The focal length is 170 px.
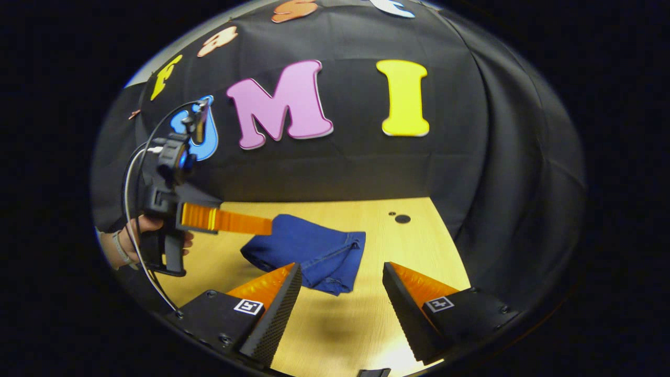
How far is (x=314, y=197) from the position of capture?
2.295ft

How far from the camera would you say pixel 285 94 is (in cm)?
44.9

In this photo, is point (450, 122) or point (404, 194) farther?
point (404, 194)

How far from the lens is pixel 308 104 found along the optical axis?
47.2 cm

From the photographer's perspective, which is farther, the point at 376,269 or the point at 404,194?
the point at 404,194

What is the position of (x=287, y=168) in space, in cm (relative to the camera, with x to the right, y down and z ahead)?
(-18.7, -10.4, 62.1)

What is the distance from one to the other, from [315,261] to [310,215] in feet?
0.821

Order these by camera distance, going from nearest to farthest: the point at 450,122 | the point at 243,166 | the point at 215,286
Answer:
the point at 215,286 → the point at 450,122 → the point at 243,166

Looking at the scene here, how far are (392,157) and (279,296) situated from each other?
576 mm

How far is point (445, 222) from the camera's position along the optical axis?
2.292 ft

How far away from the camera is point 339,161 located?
589 millimetres

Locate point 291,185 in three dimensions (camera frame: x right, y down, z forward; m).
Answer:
(-0.184, -0.032, 0.669)

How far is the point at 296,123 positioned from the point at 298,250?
1.504 ft

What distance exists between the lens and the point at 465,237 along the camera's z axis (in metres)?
0.602

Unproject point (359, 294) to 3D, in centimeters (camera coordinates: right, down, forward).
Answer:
(5.2, 25.8, 30.8)

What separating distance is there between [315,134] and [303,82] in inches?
8.44

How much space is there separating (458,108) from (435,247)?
544 millimetres

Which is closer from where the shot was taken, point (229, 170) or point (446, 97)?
point (446, 97)

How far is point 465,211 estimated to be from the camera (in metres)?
0.642

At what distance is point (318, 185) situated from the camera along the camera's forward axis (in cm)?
66.0

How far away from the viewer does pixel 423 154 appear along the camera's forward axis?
1.753 feet

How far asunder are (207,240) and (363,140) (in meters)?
0.765

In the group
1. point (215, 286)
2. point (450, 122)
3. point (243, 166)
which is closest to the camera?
point (215, 286)
